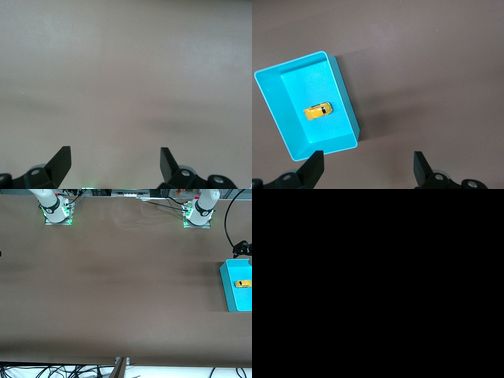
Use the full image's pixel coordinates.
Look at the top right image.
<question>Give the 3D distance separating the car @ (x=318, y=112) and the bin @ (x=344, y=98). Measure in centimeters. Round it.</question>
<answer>12 cm</answer>
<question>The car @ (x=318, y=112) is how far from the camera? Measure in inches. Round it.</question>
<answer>21 in</answer>
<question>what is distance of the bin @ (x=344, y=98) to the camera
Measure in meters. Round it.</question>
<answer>0.50 m</answer>
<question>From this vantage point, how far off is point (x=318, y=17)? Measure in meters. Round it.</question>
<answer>0.51 m</answer>
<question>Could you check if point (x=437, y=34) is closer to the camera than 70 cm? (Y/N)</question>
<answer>Y</answer>
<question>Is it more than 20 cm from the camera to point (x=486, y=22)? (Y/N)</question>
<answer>Y</answer>
